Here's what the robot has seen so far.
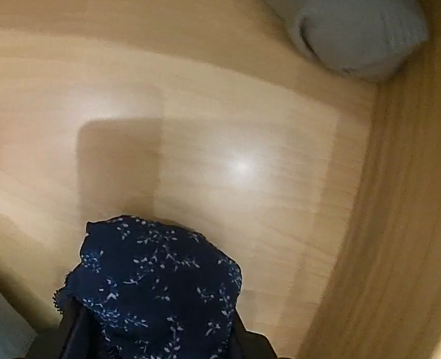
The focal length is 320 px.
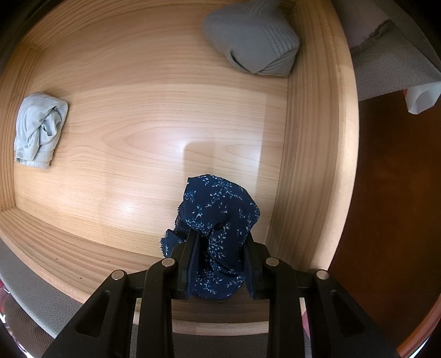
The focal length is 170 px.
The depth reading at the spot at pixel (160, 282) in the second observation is 2.6 inches.
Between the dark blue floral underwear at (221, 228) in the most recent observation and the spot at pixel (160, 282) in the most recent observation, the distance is 1.8 inches.
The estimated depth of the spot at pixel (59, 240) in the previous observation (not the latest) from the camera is 4.7 inches.
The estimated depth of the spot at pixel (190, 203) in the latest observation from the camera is 3.9 inches.
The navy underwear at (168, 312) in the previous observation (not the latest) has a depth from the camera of 3.4 inches.
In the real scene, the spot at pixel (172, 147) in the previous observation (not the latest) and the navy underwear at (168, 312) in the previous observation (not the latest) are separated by 2.6 inches, point to point.
